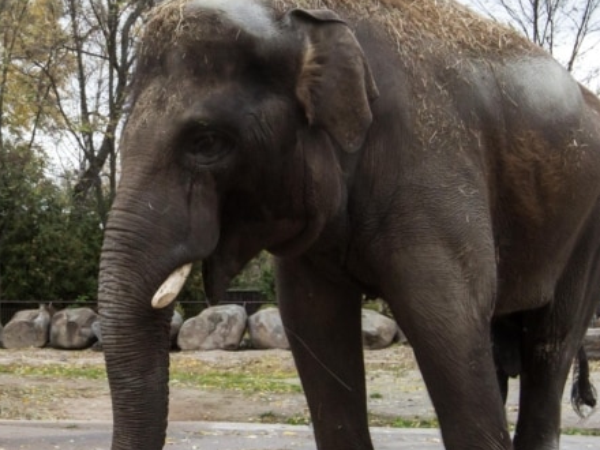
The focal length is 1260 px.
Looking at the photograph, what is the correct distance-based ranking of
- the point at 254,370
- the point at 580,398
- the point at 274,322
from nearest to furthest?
the point at 580,398 → the point at 254,370 → the point at 274,322

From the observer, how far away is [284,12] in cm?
496

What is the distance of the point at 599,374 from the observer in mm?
18980

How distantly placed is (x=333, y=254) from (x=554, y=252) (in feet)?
4.01

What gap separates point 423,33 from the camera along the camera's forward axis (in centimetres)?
545

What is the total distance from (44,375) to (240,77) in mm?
13786

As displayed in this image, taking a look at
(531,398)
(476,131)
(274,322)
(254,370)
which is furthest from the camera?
(274,322)

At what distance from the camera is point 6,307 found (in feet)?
101

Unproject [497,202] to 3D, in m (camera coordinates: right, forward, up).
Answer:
(0.85, 5.68, 0.10)

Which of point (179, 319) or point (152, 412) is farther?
point (179, 319)

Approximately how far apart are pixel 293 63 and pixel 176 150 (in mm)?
614

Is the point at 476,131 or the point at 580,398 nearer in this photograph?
the point at 476,131

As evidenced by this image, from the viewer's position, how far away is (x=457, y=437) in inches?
202

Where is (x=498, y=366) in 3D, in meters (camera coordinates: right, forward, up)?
(1.03, 6.81, -0.74)

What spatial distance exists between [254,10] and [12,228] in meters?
27.6

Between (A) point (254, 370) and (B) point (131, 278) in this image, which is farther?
(A) point (254, 370)

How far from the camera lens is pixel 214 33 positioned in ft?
15.5

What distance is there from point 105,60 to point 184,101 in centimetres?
3113

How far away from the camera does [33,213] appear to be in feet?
105

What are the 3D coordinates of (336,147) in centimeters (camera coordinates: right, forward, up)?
(14, 497, 30)

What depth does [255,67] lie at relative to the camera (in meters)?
4.83

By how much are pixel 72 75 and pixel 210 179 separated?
105 feet

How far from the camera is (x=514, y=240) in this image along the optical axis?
19.0 feet
